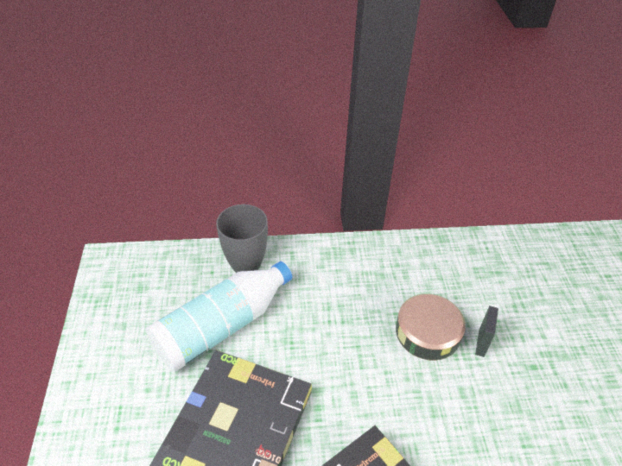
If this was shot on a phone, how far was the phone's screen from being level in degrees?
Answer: About 43°.
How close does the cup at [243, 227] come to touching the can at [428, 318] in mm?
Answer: About 199 millimeters.
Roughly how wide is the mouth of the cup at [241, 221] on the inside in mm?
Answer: About 64 millimeters.
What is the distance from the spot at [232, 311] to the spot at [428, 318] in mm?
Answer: About 247 millimeters.
